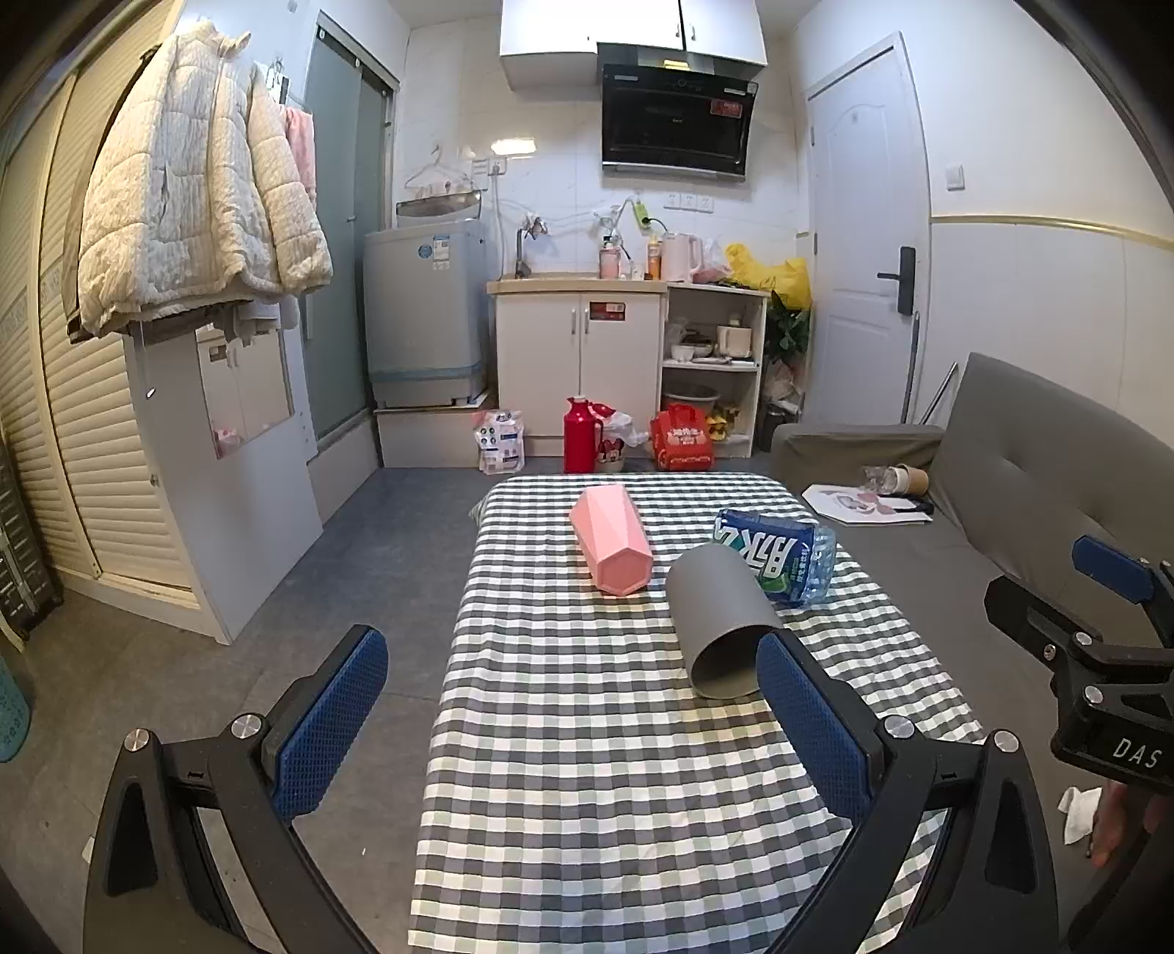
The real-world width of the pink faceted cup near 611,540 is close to 5.5 centimetres.
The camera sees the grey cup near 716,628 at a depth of 25.3 centimetres.
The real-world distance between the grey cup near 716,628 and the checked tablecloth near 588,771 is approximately 11.4 centimetres.
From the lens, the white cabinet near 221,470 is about 90.3 centimetres away.
